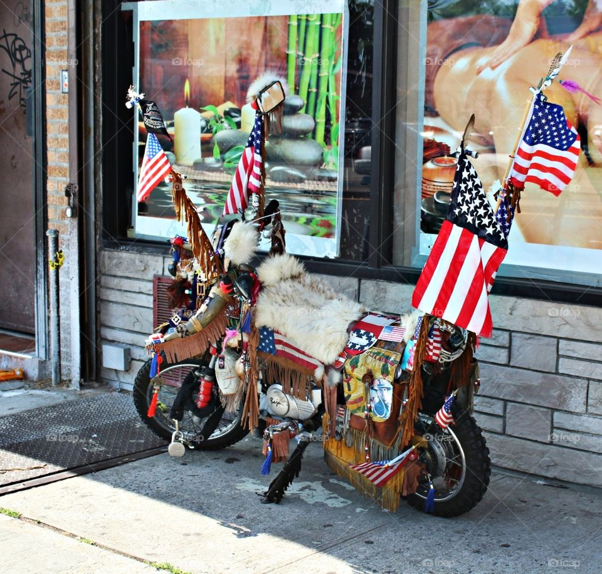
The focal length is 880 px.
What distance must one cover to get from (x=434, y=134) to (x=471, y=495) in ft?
8.16

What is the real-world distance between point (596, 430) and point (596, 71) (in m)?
2.12

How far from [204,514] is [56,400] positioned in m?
2.79

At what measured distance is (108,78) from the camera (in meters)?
7.40

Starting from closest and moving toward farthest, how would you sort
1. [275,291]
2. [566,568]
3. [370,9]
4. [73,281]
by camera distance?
1. [566,568]
2. [275,291]
3. [370,9]
4. [73,281]

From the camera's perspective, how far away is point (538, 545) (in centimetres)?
445

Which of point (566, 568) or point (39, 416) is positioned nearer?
point (566, 568)

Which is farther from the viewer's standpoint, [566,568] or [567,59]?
[567,59]

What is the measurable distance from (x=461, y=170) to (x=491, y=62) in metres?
1.75

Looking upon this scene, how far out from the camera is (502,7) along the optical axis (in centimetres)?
552

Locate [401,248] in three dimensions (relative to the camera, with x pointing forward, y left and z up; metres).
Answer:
(6.17, -0.70, 0.27)

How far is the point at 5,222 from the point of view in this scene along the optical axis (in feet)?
28.5

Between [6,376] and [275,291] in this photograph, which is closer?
[275,291]

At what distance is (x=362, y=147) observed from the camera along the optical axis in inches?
245

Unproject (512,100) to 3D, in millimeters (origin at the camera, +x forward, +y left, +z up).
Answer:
(5598, -1341, 1182)

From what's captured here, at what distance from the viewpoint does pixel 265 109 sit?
5137 millimetres

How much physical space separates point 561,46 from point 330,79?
1.68 m

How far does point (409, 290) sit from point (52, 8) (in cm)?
396

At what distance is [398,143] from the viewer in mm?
6070

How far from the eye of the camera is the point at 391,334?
4715mm

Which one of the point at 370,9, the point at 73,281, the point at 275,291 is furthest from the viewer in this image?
the point at 73,281

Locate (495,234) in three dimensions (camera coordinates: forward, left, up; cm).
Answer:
(421, -93, 25)

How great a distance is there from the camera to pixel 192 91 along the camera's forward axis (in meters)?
7.19
